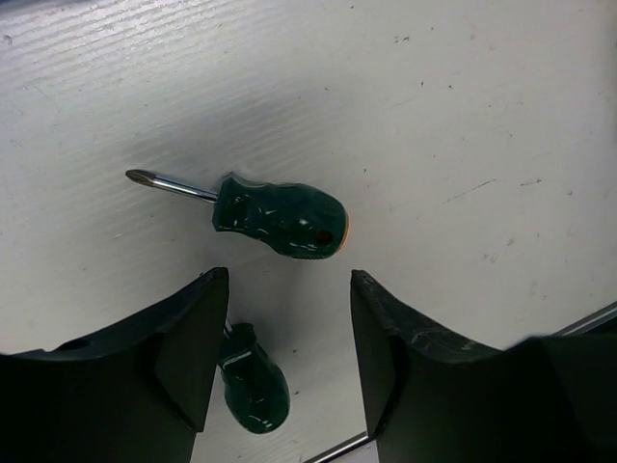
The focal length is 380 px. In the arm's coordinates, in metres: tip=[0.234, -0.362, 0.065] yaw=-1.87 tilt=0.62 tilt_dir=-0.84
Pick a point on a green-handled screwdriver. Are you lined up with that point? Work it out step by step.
Green-handled screwdriver: pixel (294, 217)
Where the gripper would land if lowered vertically: (271, 254)
Offset right in the picture: about 0.010 m
Offset up in the picture: about 0.019 m
Picture right, in the arm's axes = (cos(yaw), sin(yaw)) = (cos(-1.87), sin(-1.87)) = (-0.295, -0.956)
Picture up, in the arm's axes = (-sin(yaw), cos(yaw)) = (0.956, -0.295)
Move = offset right * picture right + offset up * picture up = 0.010 * (-0.295, -0.956) + 0.019 * (0.956, -0.295) = (0.015, -0.015) m
New position = tip + move = (0.234, -0.362) + (0.015, -0.015) = (0.249, -0.377) m
Distance to move = sqrt(0.015^2 + (-0.015)^2) = 0.021 m
Lined up (within 0.02 m)? 0.021 >= 0.02, so no
